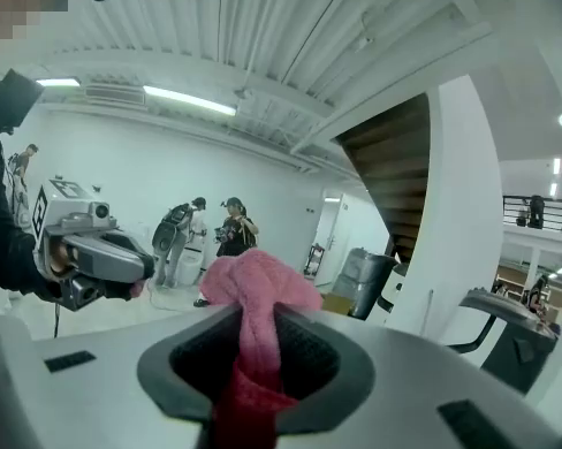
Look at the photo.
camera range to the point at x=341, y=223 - 3.78 m
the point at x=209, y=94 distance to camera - 1.99 m
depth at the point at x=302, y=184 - 3.74 m
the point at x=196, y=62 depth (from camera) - 1.31 m
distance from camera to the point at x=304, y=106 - 1.76 m
